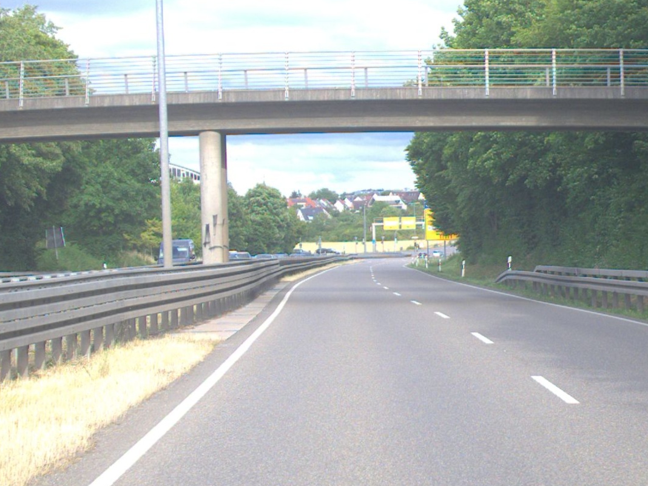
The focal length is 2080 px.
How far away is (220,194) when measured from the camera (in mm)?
58166

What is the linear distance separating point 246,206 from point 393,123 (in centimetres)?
596

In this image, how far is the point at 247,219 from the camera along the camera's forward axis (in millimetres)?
61007

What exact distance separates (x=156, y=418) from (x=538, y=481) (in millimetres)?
5643

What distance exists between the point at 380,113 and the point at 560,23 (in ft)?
65.9

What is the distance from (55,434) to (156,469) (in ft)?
5.79

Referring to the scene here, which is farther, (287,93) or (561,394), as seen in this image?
(287,93)

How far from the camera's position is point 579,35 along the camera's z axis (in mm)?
74582

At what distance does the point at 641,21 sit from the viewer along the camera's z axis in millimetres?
65526

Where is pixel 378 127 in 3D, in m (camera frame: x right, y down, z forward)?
(1.59, -3.35, 60.33)

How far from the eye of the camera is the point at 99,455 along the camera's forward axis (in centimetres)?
1489

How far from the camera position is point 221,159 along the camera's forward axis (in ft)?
191

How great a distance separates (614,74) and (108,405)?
5202cm

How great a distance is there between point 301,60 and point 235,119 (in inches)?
109

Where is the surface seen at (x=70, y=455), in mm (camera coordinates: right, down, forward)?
(-1772, 1478, 14618)

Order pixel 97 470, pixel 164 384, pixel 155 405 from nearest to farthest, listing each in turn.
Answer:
pixel 97 470 → pixel 155 405 → pixel 164 384

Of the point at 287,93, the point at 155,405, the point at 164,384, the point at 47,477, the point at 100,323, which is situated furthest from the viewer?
the point at 287,93

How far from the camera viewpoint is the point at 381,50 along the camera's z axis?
56.4 m

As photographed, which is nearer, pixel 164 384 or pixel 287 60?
pixel 164 384

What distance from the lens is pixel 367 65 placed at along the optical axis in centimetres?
6217

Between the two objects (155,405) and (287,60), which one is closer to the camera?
(155,405)

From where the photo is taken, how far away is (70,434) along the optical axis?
1579cm

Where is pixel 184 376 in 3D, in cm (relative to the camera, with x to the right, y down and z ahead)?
(-154, 147, 2312)
